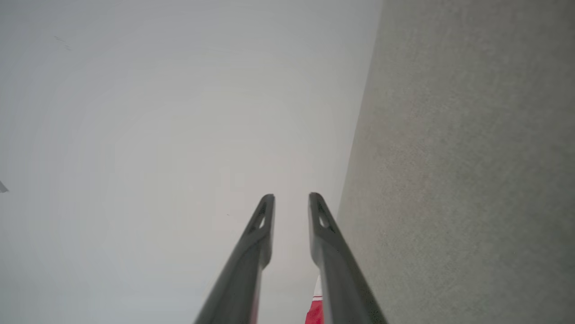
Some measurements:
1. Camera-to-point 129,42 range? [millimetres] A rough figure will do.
459
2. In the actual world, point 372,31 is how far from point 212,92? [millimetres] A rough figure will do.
384
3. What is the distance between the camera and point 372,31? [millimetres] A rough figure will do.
472
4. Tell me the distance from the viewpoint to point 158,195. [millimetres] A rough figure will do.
631
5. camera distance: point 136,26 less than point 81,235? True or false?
true
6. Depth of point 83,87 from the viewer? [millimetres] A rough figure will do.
484
